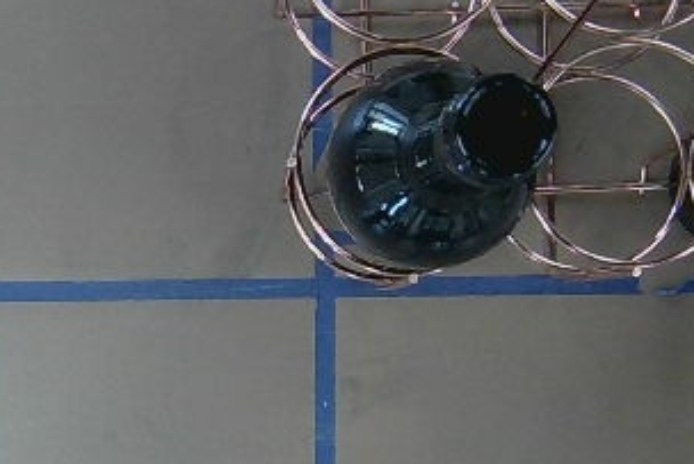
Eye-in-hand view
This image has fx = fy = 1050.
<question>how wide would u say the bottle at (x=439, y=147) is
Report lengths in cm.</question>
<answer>6.9 centimetres</answer>
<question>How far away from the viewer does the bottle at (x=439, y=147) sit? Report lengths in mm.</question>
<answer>283 millimetres</answer>
